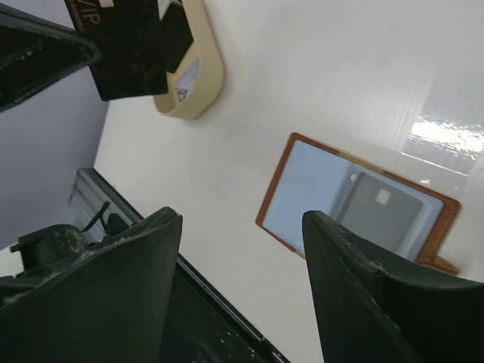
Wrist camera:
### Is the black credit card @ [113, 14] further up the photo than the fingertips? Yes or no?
Yes.

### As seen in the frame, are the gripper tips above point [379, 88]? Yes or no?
No.

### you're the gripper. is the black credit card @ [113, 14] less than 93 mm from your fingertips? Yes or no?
No.

